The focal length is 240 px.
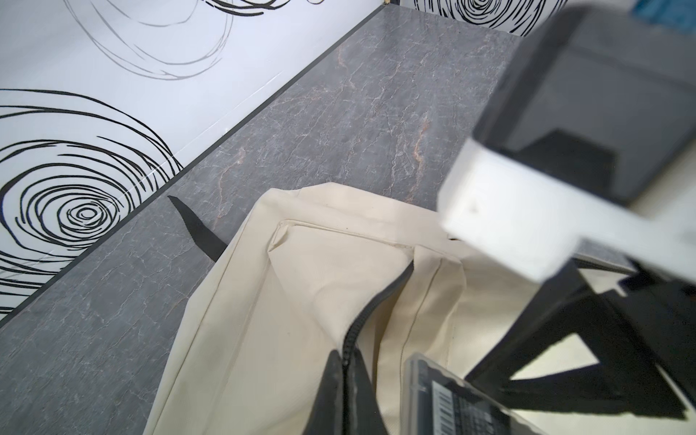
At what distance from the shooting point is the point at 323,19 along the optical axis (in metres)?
0.510

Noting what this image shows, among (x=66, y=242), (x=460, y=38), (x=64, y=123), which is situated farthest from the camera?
(x=460, y=38)

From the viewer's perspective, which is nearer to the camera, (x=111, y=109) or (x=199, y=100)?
(x=111, y=109)

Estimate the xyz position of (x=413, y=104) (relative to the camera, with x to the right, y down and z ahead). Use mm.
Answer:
(115, -185, 416)

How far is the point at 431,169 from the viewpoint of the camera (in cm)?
35.1

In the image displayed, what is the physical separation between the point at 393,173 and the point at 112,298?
41.4cm

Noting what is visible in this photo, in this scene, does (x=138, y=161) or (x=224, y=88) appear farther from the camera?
(x=224, y=88)

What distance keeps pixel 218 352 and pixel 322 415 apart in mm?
194

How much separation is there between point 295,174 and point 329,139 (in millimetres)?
81

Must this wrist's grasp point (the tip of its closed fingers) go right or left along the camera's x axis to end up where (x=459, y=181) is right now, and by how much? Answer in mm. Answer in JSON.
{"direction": "right", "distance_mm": 26}

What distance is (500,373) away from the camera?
0.115 m

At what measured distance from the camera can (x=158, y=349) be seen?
285 mm

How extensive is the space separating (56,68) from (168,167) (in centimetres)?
16.5

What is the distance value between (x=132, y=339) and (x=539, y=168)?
411mm

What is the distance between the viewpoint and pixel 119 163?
1.232ft

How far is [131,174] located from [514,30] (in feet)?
2.549

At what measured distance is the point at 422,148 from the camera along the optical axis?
370 millimetres

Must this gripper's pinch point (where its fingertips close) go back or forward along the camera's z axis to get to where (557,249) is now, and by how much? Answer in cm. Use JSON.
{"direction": "back", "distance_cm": 4.2}

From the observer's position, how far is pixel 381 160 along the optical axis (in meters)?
0.369

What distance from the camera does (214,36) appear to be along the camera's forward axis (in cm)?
38.7

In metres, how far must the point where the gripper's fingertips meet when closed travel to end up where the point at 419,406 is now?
0.040

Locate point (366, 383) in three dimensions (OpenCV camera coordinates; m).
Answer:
(0.006, 0.047, 0.074)

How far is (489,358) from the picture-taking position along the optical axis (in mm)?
118

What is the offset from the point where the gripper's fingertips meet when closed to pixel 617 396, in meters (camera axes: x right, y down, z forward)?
(0.118, 0.021, 0.010)

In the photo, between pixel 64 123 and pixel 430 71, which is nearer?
pixel 64 123

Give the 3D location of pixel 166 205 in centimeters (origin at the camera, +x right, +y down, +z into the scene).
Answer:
(-28.2, -2.2, 38.3)

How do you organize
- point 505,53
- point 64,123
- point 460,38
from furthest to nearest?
point 460,38
point 505,53
point 64,123
